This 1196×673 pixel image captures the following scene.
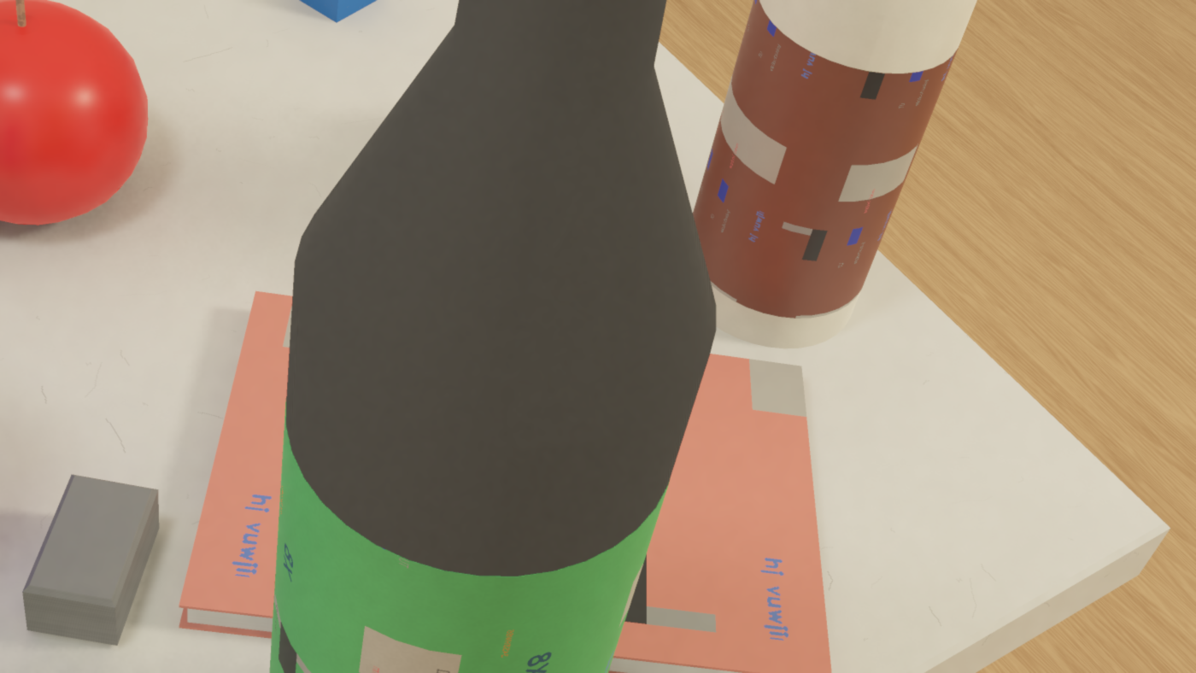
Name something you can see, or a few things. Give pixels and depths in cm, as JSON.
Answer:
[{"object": "block", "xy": [91, 560], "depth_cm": 43.1}]

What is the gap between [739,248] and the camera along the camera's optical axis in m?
0.541

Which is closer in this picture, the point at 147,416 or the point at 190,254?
the point at 147,416

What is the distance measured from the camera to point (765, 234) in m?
0.531

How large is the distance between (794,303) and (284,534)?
0.266 m

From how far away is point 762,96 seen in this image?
50.5cm

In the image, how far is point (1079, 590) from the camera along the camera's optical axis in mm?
524

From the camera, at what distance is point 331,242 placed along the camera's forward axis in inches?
10.73

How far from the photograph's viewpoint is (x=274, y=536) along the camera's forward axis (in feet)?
1.504

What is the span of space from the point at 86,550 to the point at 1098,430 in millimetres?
1374

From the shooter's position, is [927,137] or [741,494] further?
[927,137]

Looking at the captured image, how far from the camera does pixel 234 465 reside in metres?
0.474

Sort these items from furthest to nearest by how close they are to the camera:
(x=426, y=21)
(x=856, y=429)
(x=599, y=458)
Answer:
1. (x=426, y=21)
2. (x=856, y=429)
3. (x=599, y=458)

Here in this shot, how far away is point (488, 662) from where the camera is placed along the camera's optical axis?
31.0 cm

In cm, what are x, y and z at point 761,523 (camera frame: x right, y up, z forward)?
(5.0, -5.7, 49.3)

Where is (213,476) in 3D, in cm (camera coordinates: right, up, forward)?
(-11.1, -4.0, 47.0)

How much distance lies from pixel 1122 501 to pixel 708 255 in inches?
6.30
